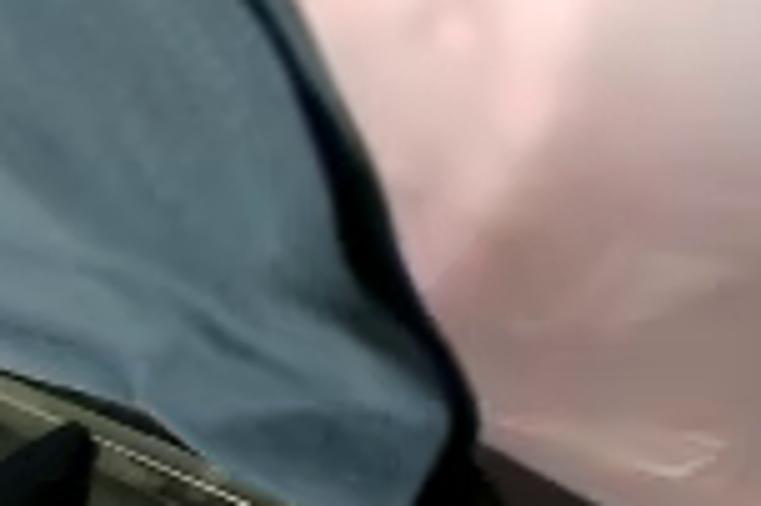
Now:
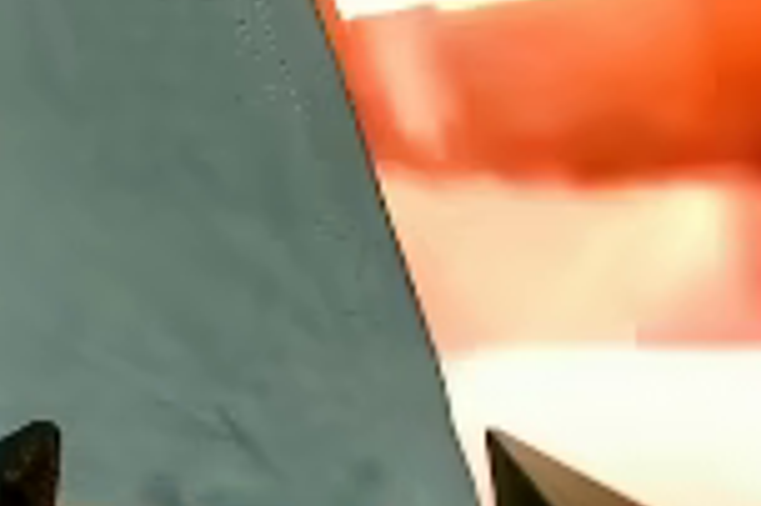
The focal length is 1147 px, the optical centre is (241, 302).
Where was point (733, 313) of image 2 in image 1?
out of view
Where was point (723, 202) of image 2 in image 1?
out of view
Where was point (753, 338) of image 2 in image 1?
out of view
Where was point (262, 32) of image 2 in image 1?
out of view
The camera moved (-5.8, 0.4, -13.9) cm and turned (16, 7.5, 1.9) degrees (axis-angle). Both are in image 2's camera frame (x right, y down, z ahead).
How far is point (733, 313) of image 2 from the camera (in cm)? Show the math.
Same point in image 1: out of view, so can't triangulate
Depth ≈ 23.6 cm
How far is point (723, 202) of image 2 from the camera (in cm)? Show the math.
Same point in image 1: out of view, so can't triangulate
Depth ≈ 22.4 cm
